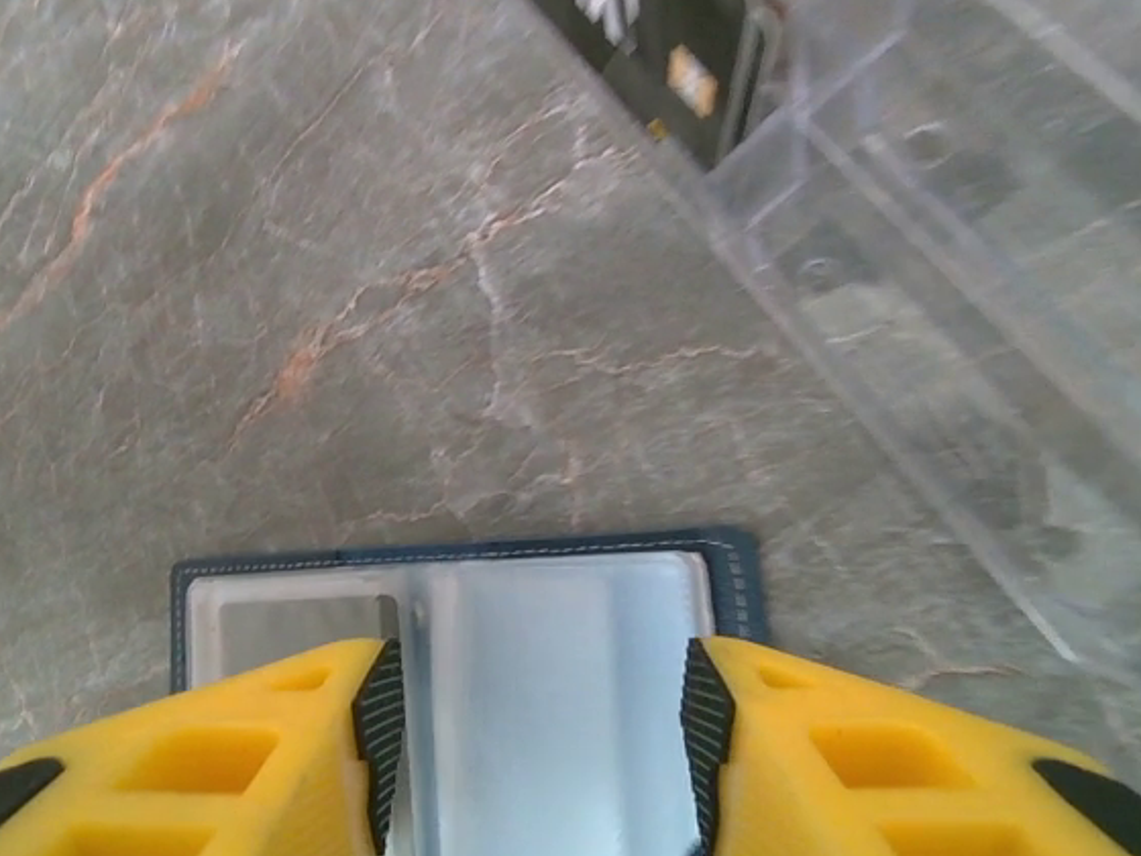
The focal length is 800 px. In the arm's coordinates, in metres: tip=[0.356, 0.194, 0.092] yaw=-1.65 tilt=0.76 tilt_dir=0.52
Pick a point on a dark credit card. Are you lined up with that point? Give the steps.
Dark credit card: at (638, 15)
Spot straight below the gripper: (715, 604)
Offset right in the picture ≈ 0.000 m
Offset up in the picture ≈ 0.106 m
Picture right, in the arm's axes = (cos(yaw), sin(yaw)) = (cos(-1.65), sin(-1.65)) = (-0.079, -0.997)
Picture up, in the arm's axes = (-sin(yaw), cos(yaw)) = (0.997, -0.079)
Move = offset right · picture right + offset up · picture up = 0.000 · (-0.079, -0.997) + 0.106 · (0.997, -0.079) = (0.106, -0.008) m
Target = tip + move = (0.356, 0.194) + (0.106, -0.008) = (0.462, 0.186) m
Length of the move = √(0.106² + (-0.008)²) = 0.106 m
Lined up (within 0.02 m)? 0.106 ≥ 0.02, so no
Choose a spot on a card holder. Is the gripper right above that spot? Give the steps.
Card holder: at (471, 561)
Spot straight below the gripper: (715, 604)
Offset right in the picture ≈ -0.057 m
Offset up in the picture ≈ 0.006 m
Picture right, in the arm's axes = (cos(yaw), sin(yaw)) = (cos(-1.65), sin(-1.65)) = (-0.079, -0.997)
Picture up, in the arm's axes = (-sin(yaw), cos(yaw)) = (0.997, -0.079)
Move = offset right · picture right + offset up · picture up = -0.057 · (-0.079, -0.997) + 0.006 · (0.997, -0.079) = (0.010, 0.056) m
Target = tip + move = (0.356, 0.194) + (0.010, 0.056) = (0.366, 0.250) m
Length of the move = √(0.010² + 0.056²) = 0.057 m
Lined up (within 0.02 m)? 0.057 ≥ 0.02, so no
